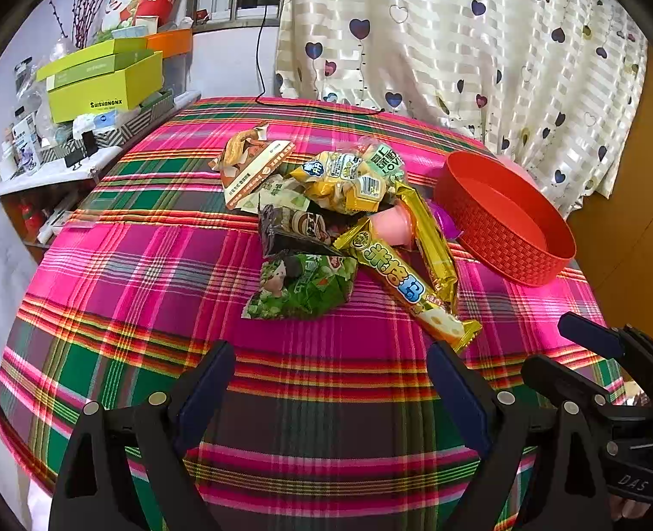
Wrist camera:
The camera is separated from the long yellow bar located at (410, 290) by 7.2 inches.
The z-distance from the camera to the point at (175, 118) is 16.4 inches.
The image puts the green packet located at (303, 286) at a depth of 6.6 inches.
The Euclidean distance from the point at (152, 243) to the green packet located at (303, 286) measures 6.1 inches.
